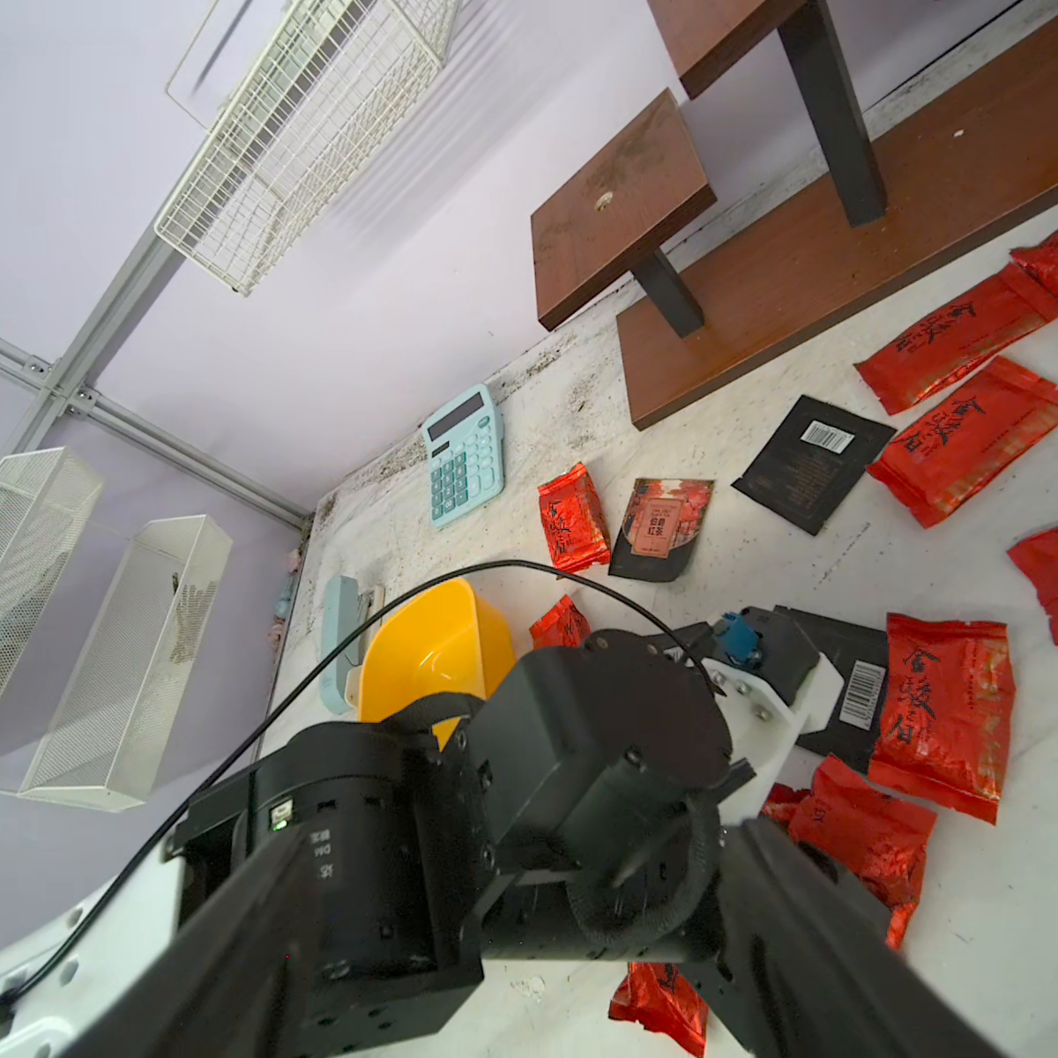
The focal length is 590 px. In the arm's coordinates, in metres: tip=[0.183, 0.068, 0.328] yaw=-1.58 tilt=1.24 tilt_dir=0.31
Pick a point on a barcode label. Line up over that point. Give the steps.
Barcode label: pixel (863, 689)
Going straight down, the gripper lands at: (958, 958)
Error right in the image ≈ 0.000 m
Error up in the image ≈ 0.123 m
Image right, in the arm's axes = (cos(yaw), sin(yaw)) = (cos(-1.58), sin(-1.58)) = (-0.009, -1.000)
Image up, in the arm's axes = (-sin(yaw), cos(yaw)) = (1.000, -0.009)
Move = error right × image right + error up × image up = 0.000 × (-0.009, -1.000) + 0.123 × (1.000, -0.009) = (0.123, -0.001) m
Goal = tip + move = (0.183, 0.068) + (0.123, -0.001) = (0.306, 0.067) m
Distance to move = √(0.123² + (-0.001)²) = 0.123 m
Lined up before moving (within 0.02 m)? 0.123 ≥ 0.02, so no
